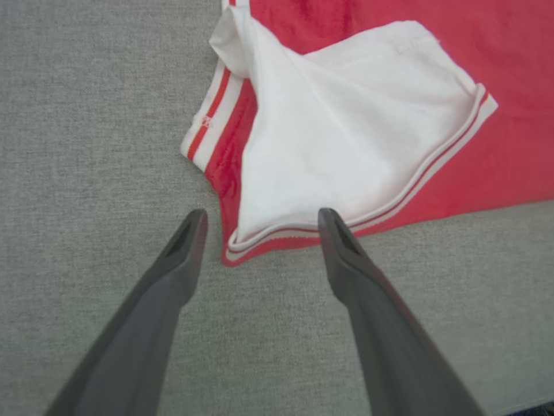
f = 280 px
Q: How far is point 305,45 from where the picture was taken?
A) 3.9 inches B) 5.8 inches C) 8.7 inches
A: B) 5.8 inches
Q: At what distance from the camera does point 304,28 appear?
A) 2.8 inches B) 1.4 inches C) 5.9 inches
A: C) 5.9 inches
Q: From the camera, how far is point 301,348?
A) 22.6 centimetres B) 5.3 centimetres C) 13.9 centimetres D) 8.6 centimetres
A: C) 13.9 centimetres
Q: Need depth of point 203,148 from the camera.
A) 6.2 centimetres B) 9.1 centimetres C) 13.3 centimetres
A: C) 13.3 centimetres
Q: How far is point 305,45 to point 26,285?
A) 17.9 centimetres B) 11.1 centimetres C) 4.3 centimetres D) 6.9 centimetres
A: A) 17.9 centimetres
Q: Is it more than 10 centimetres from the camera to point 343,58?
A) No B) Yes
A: B) Yes
